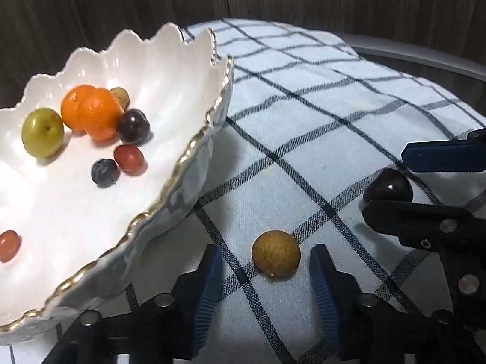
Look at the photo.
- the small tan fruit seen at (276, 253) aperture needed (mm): 23
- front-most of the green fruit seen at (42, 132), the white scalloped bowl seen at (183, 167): white scalloped bowl
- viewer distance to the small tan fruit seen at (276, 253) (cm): 11.4
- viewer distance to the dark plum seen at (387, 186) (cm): 12.6
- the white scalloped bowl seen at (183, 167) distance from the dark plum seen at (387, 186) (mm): 100
